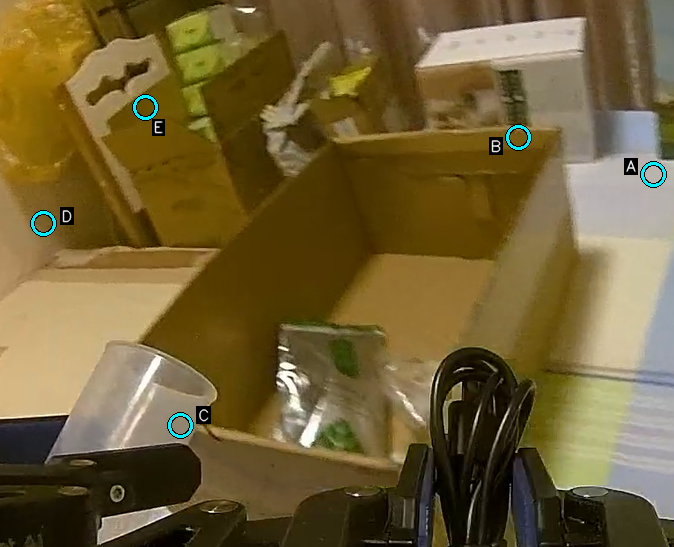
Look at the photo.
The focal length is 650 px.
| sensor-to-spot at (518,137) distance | 50 cm |
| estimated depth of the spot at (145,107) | 143 cm |
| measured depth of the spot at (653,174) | 62 cm |
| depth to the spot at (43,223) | 169 cm |
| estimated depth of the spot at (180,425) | 21 cm |
